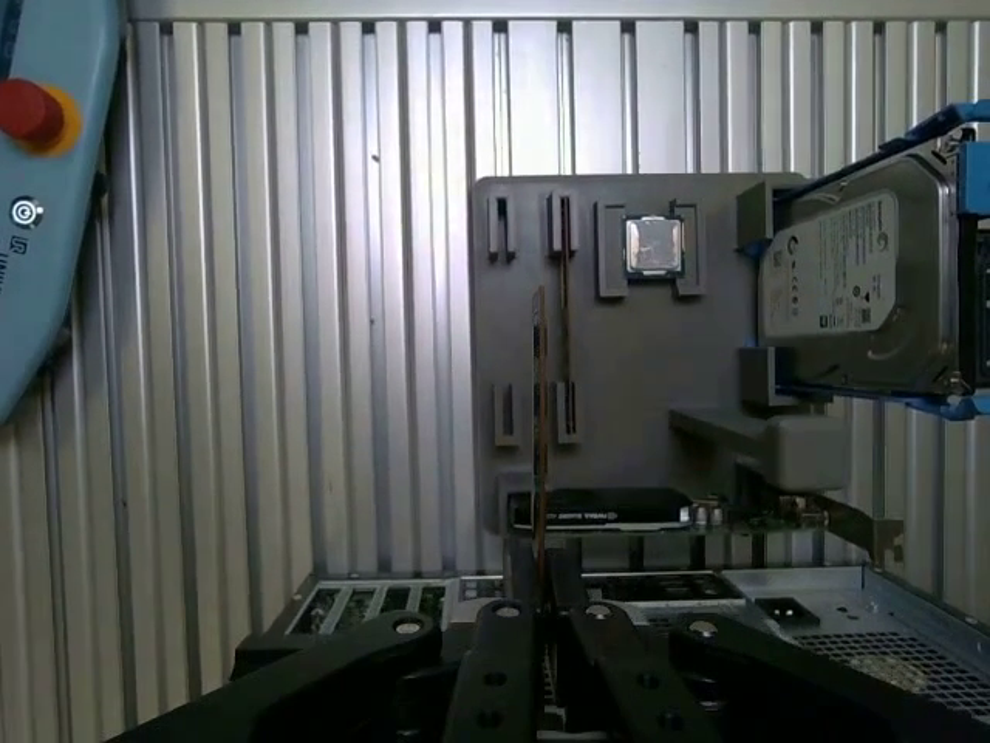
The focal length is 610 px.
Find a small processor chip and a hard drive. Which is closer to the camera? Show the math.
Small processor chip: pixel (653, 246), depth ≈ 35.5 cm
Hard drive: pixel (843, 285), depth ≈ 28.6 cm
Comparison: 28.6 < 35.5
Closer to the camera: hard drive
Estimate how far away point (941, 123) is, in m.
0.230
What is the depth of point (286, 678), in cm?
9.0
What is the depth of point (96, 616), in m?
0.371
